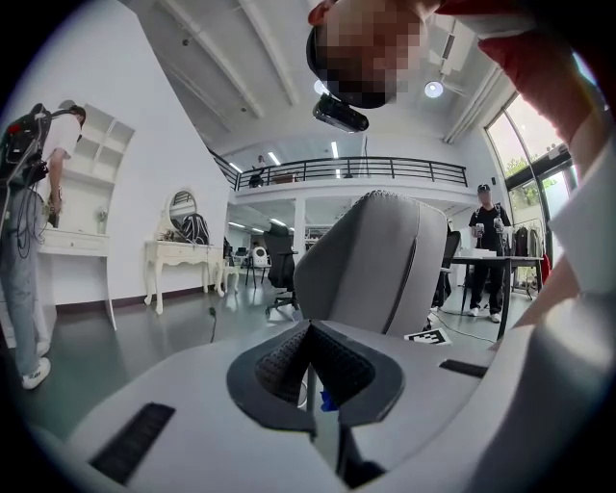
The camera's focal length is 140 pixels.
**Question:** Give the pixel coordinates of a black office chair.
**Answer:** column 280, row 270

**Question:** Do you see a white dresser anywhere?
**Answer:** yes

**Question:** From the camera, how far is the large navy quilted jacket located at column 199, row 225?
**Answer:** no large navy quilted jacket visible

